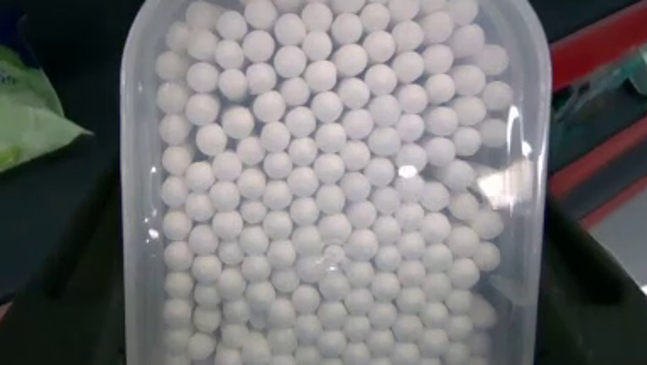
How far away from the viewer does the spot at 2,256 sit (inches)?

About 11.5in.

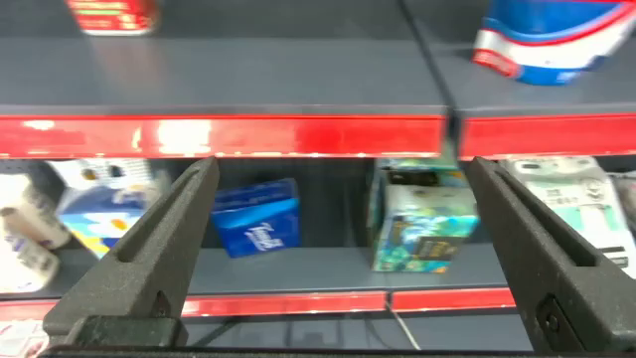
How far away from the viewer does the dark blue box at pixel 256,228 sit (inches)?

About 23.0in.

